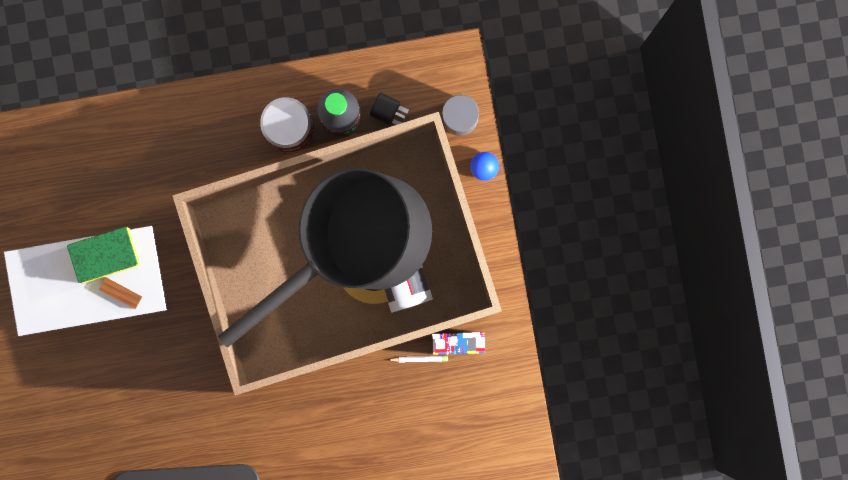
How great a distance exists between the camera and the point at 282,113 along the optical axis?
367.3 cm

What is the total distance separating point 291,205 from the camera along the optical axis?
3775 mm

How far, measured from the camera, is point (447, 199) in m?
3.775

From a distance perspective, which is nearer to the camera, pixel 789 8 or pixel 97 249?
pixel 97 249

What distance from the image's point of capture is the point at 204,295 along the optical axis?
3.603 m

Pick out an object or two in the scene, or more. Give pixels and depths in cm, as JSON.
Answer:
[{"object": "pencil", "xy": [420, 359], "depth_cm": 376.1}, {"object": "can", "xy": [287, 125], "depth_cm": 367.2}]

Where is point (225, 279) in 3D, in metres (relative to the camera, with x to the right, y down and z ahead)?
(-0.297, 0.059, 3.771)

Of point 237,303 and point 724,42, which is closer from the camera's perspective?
point 237,303

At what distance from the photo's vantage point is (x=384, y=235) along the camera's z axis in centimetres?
363.2

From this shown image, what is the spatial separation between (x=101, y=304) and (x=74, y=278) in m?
0.054

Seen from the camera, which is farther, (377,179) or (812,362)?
(812,362)

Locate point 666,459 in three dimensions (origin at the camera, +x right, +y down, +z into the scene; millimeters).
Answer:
(443, 401, 4600)

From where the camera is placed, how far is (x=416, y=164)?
377.7 centimetres

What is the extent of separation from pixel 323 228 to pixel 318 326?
0.187m

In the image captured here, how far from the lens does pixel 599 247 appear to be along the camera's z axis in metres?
4.615

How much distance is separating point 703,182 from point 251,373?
800 mm

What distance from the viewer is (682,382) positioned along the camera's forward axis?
4.605 m

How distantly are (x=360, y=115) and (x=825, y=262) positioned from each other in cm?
123.7
